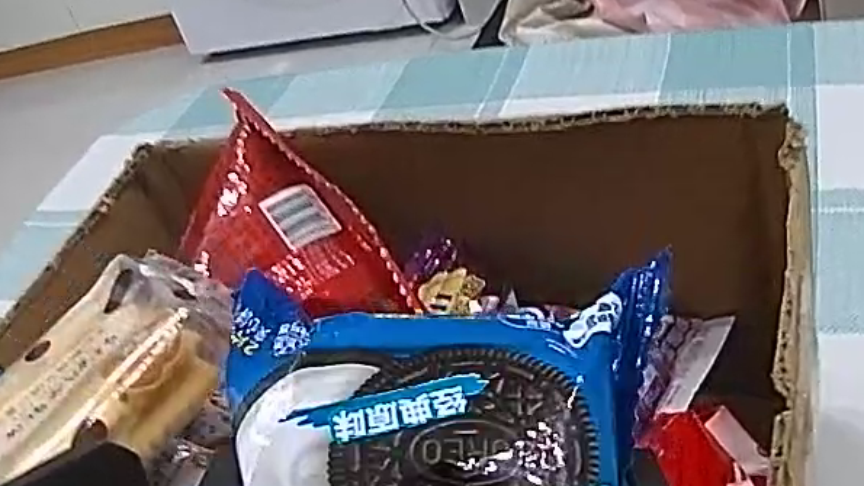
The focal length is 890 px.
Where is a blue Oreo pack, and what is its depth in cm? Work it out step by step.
Pixel: (429, 472)
Opposite edges: (242, 479), (626, 460)
Span in pixels = sqrt((626 - 242)**2 + (479 - 460)**2) = 384 px
Real span ~ 4.9 cm
Depth = focal length * real span / span in pixels = 890 * 4.9 / 384 = 11.4 cm
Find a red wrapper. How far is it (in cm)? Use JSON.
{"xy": [266, 211], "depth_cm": 22.1}
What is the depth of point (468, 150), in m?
0.22
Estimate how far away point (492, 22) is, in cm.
147.4
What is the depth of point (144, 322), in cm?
18.3
